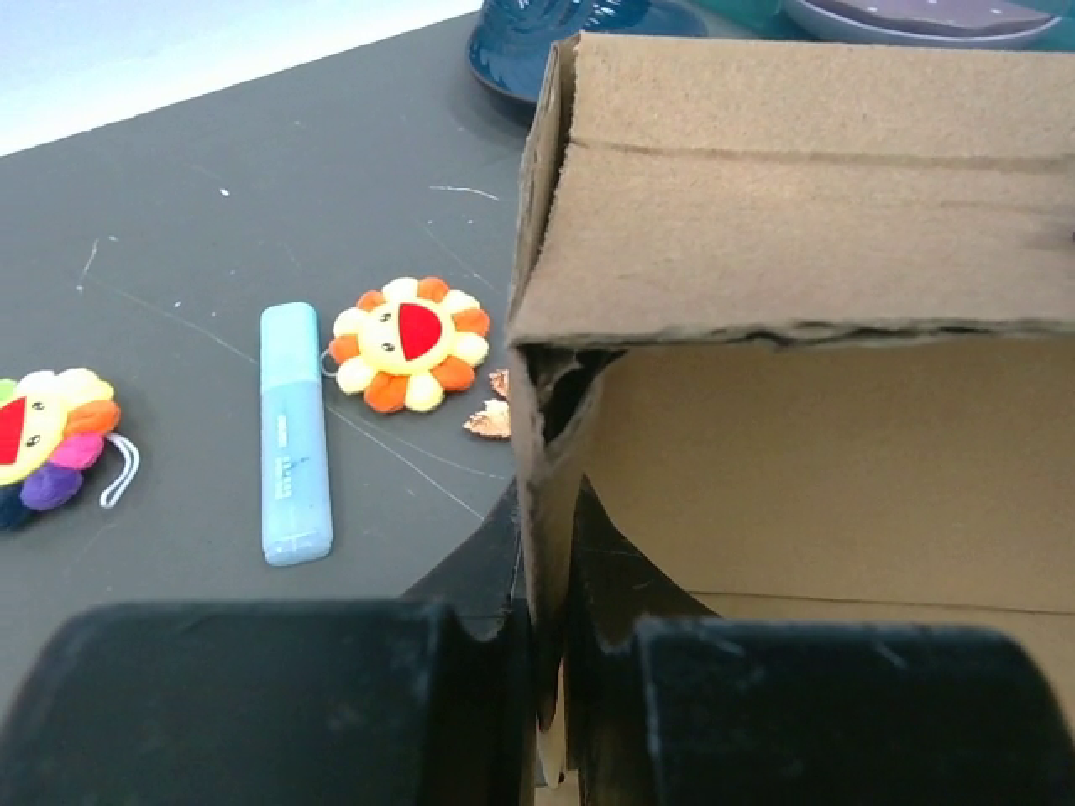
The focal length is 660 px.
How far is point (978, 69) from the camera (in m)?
0.08
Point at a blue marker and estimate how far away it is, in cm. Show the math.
Position in the image: (293, 434)
Opposite edges: (261, 434), (325, 433)
Size in pixels = sqrt((325 - 261)**2 + (434 - 433)**2) = 64 px
Actual size ~ 2.4 cm
Distance from the camera = focal length * actual size / size in pixels = 660 * 2.4 / 64 = 24.8 cm
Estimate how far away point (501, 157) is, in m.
0.39
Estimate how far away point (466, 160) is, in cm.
38.5
